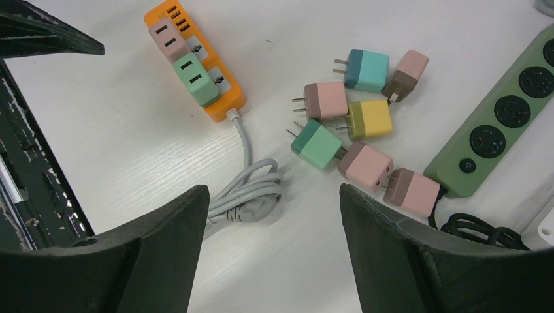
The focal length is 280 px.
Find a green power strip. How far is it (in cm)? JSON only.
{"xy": [460, 167], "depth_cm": 29.6}
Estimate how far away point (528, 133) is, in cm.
32.9
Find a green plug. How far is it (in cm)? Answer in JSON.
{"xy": [200, 86], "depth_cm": 27.6}
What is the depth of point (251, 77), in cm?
35.6
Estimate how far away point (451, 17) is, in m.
0.357
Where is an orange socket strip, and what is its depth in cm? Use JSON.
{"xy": [225, 104], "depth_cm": 31.9}
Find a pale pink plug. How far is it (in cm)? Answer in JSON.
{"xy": [366, 165], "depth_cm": 29.8}
